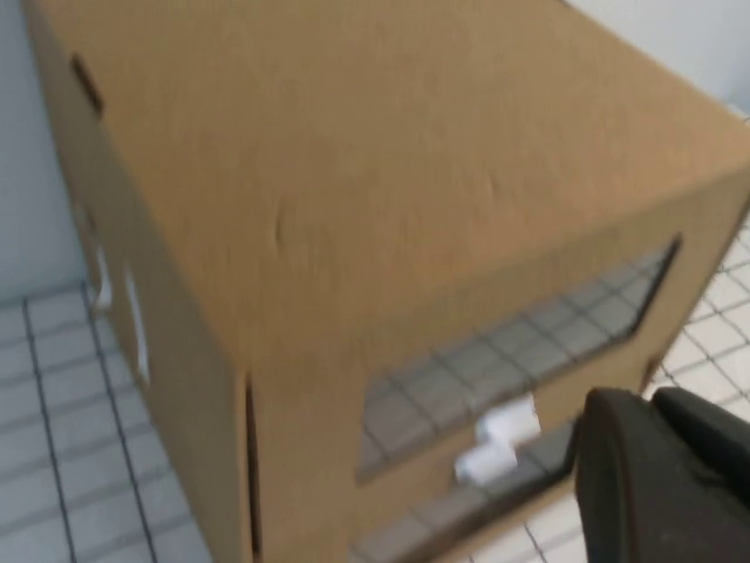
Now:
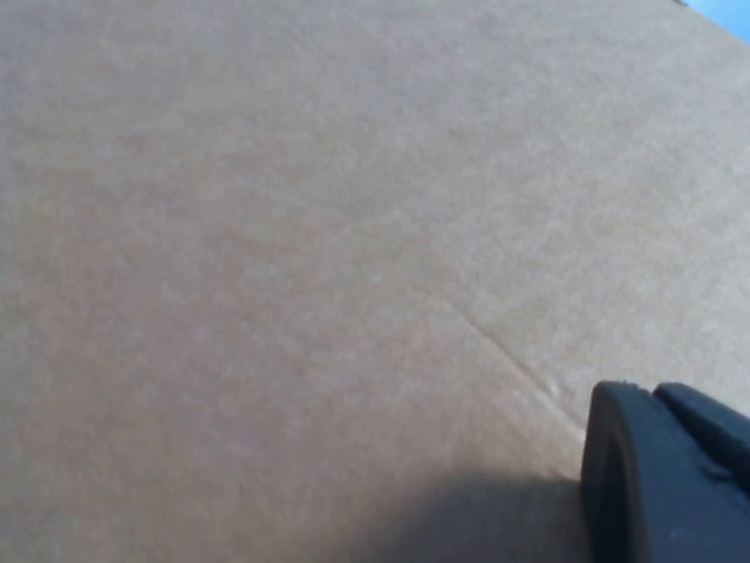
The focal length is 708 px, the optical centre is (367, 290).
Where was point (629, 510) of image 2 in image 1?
on the gripper
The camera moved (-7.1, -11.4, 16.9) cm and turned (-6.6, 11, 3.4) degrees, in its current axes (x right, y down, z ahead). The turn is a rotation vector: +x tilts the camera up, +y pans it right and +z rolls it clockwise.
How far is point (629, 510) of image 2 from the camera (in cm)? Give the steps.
Same point in image 1: it moves with the camera, so can't triangulate
Estimated depth ~ 7.7 cm
